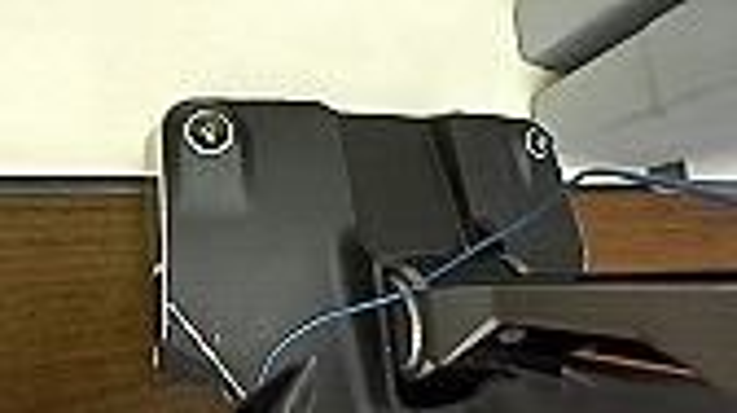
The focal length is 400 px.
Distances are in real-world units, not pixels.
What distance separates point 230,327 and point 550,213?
53.0cm

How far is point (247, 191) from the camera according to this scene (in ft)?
1.564

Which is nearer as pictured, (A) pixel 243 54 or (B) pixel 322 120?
(B) pixel 322 120

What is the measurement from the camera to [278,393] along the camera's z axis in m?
0.098

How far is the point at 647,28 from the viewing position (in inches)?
30.50

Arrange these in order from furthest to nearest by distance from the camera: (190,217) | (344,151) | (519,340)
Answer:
(344,151), (190,217), (519,340)

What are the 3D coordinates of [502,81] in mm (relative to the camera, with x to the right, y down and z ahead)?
(345, -322, 1022)

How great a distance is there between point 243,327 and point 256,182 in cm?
16.9

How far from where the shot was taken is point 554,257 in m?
0.654

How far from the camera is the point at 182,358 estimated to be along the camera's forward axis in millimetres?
427

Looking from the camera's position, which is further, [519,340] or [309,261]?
[309,261]

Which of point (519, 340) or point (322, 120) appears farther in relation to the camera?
point (322, 120)

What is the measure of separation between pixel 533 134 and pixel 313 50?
48.8 centimetres

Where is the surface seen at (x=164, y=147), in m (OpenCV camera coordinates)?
(-0.231, -0.067, 0.452)

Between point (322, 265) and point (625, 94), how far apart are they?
70.9cm

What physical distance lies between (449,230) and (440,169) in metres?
0.104

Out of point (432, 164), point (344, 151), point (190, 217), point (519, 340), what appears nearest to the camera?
point (519, 340)

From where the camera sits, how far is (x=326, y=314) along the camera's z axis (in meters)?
0.462

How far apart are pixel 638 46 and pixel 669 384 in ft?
2.521

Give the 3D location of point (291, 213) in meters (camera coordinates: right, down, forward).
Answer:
(-0.093, 0.008, 0.487)

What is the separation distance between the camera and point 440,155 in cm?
65.0

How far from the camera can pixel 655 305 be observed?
0.805ft

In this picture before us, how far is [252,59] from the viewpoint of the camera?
0.815 m
